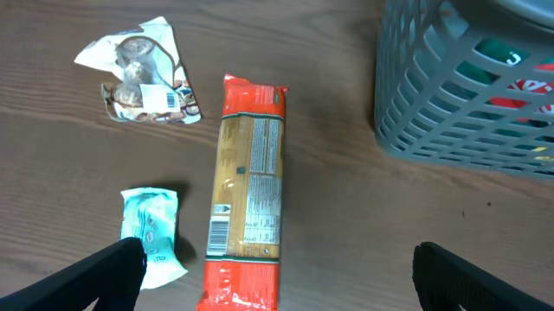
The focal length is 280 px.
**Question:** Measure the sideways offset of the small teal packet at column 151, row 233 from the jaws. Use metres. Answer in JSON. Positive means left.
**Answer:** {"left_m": 0.146}

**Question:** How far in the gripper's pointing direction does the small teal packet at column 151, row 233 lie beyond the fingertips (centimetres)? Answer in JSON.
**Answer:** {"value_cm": 18.0}

